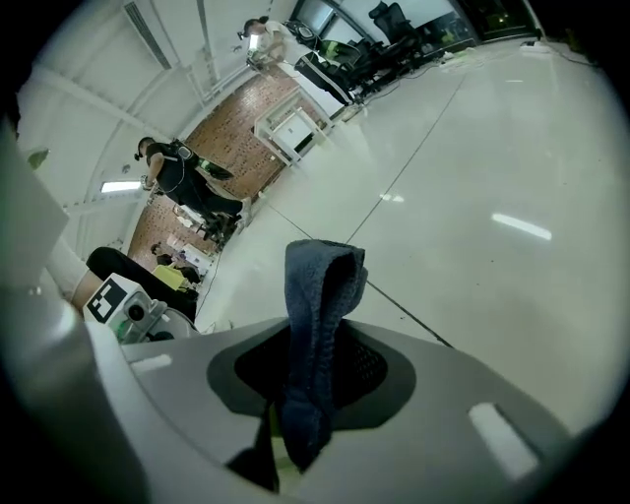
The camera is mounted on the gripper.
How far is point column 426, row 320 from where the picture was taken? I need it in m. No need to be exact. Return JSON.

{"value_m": 0.11}

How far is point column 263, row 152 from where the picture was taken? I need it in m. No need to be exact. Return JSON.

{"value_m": 3.31}

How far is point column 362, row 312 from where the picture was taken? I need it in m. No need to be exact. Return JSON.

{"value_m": 0.16}

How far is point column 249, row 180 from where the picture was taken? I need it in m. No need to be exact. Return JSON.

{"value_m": 3.40}

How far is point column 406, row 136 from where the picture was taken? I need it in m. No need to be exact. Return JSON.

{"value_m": 0.29}

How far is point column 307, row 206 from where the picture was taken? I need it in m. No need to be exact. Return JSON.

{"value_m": 0.48}

